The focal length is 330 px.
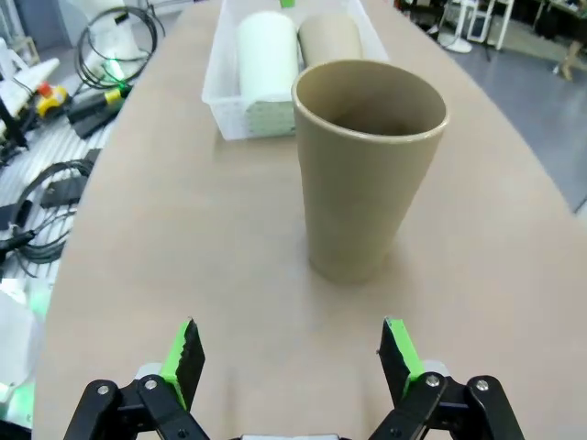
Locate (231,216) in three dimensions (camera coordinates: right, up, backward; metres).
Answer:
(-0.062, 0.014, -0.320)

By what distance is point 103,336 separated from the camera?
246mm

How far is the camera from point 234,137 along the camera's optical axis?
1.273 ft

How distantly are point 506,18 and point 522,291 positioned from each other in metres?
3.673

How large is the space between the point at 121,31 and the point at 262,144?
0.686 meters

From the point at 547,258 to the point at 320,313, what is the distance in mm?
248

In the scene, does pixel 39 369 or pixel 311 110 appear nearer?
pixel 311 110

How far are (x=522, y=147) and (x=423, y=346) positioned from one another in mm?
338

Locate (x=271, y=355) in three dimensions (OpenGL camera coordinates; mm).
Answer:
(-18, -93, -240)

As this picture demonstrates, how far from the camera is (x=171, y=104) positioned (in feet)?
1.480

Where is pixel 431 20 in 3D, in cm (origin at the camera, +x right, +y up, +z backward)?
(121.2, 187.8, -237.5)

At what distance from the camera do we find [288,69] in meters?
0.351

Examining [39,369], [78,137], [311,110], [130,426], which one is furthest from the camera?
[78,137]

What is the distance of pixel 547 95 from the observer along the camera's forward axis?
7.230 feet

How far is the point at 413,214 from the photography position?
1.038 ft

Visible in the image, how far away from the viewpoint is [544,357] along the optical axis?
220 mm

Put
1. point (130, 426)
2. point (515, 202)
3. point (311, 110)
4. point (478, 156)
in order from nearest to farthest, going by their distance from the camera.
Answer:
1. point (130, 426)
2. point (311, 110)
3. point (515, 202)
4. point (478, 156)

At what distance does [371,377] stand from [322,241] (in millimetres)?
108

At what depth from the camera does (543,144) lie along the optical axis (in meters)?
1.768

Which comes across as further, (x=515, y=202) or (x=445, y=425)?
(x=515, y=202)

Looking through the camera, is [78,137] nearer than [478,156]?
No

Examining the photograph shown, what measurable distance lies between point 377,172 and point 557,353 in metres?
0.249

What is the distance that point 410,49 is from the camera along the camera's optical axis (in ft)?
1.828
